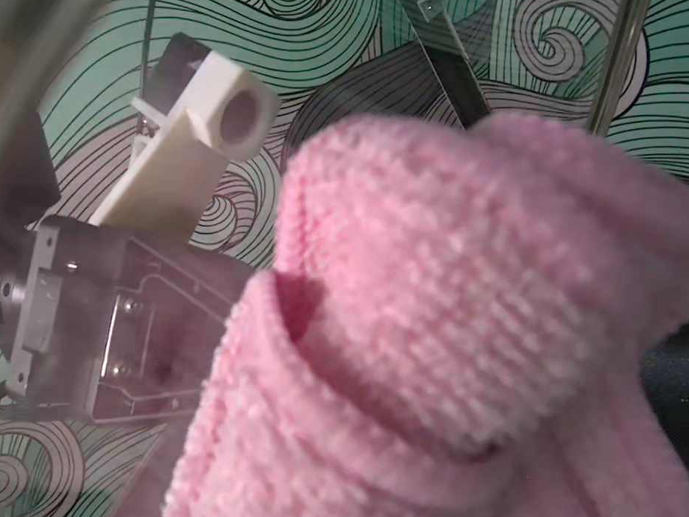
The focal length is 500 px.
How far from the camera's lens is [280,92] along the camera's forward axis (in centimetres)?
70.5

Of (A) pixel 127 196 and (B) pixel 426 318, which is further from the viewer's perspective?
(A) pixel 127 196

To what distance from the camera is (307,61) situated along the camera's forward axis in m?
0.714

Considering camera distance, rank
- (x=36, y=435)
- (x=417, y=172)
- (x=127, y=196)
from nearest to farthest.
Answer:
(x=417, y=172) → (x=127, y=196) → (x=36, y=435)

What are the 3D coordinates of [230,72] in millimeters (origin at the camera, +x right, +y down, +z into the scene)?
(-45, -68, 192)

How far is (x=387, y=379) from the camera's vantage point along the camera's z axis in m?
0.061

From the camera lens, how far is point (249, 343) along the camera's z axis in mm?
60

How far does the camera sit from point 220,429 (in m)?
0.064

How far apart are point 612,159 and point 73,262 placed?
16.0 centimetres

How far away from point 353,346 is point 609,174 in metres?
0.037

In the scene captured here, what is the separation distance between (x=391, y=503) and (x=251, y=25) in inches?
27.67

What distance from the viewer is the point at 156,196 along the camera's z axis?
195 millimetres

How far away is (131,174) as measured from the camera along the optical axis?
189mm

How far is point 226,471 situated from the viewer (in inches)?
2.53

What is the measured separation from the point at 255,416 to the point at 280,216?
23 millimetres

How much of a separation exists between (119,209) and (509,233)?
169 millimetres

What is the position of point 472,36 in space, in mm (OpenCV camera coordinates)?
(162, -276, 728)

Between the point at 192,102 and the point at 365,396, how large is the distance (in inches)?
6.27

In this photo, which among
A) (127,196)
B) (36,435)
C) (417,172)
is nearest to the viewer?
(417,172)

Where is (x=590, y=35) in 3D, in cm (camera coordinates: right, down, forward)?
(25.6, -22.5, 61.5)

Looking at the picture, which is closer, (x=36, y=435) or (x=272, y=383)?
(x=272, y=383)

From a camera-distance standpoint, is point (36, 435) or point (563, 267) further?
point (36, 435)

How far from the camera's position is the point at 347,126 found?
6.1 centimetres
